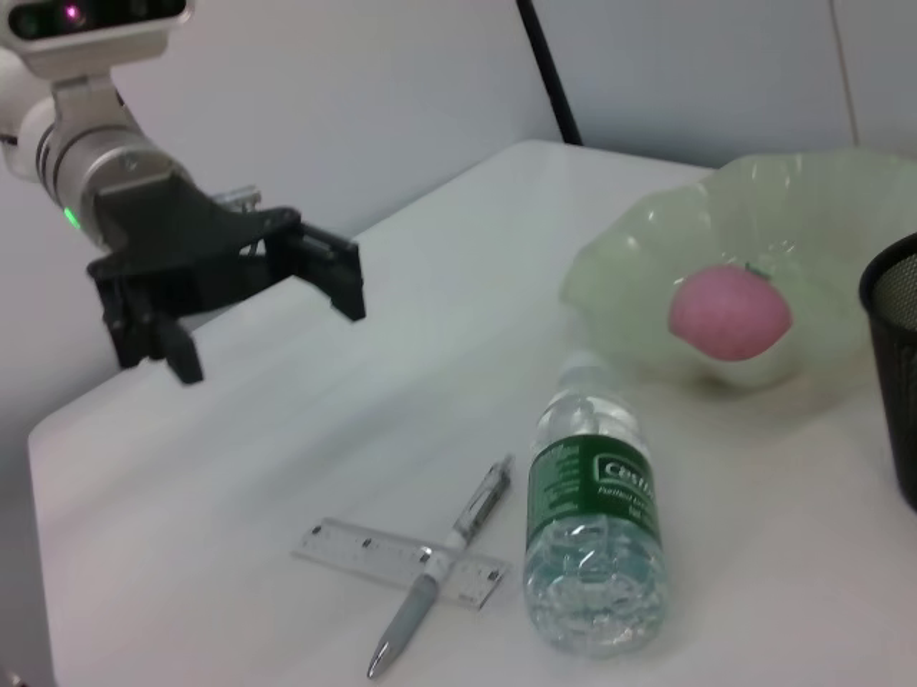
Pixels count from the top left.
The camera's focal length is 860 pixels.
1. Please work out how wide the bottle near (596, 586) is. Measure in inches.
2.2 inches
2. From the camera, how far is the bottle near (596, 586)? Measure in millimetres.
341 millimetres
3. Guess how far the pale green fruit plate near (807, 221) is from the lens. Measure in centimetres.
55.3 centimetres
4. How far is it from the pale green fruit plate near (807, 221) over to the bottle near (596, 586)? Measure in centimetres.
31.9 centimetres
